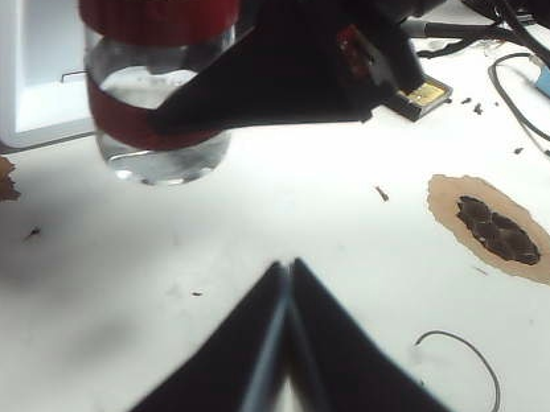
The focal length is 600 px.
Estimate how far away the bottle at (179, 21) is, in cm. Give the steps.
Physical size: about 5.7 cm
Opposite edges: (85, 21), (234, 21)
Apparent size = 234 - 85 = 149 px
Distance = focal length * physical size / apparent size = 600 * 5.7 / 149 = 23.0 cm
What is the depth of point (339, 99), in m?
0.222
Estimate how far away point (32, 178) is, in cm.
40.7
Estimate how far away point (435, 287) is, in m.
0.420
